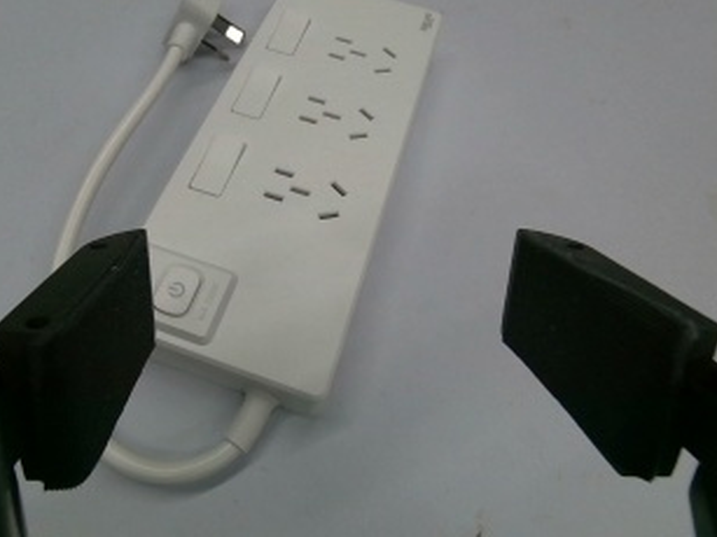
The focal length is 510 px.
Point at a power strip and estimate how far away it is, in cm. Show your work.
Pixel: (265, 220)
Endpoints: (185, 156), (379, 215)
Apparent size = √((379 - 185)² + (215 - 156)²) = 203 px
Actual size ≈ 8.2 cm
Distance = focal length · actual size / apparent size = 510 · 8.2 / 203 = 20.6 cm
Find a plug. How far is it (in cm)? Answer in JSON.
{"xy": [199, 19], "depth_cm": 24.2}
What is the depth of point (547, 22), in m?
0.30
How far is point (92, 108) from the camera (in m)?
0.25
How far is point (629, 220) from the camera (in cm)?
23.6
